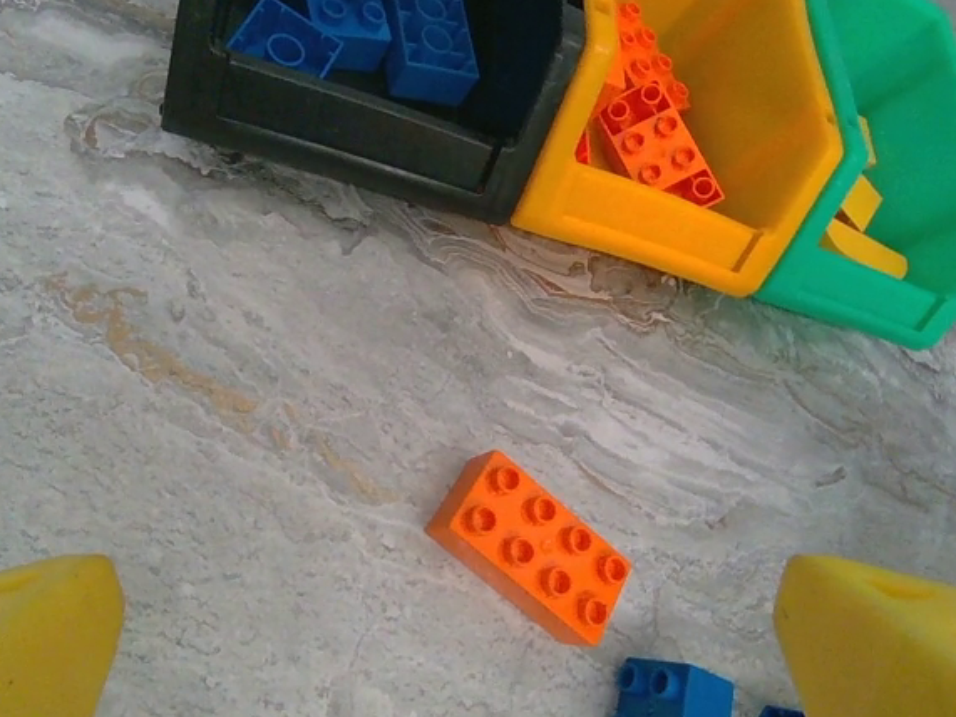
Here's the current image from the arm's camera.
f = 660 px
[request] For the orange brick at x=499, y=521, the stationary target, which direction must the blue brick at x=673, y=704 be moved horizontally in the image? Answer in JSON.
[reply] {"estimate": "left"}
[request] As pictured, is the orange-yellow container at x=722, y=2 to the right or the left of the gripper fingers? Answer in JSON.
[reply] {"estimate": "right"}
[request] To end up at the orange-yellow container at x=722, y=2, does the orange brick at x=499, y=521 have to move farther from the camera or closer to it? Answer in JSON.
[reply] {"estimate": "farther"}
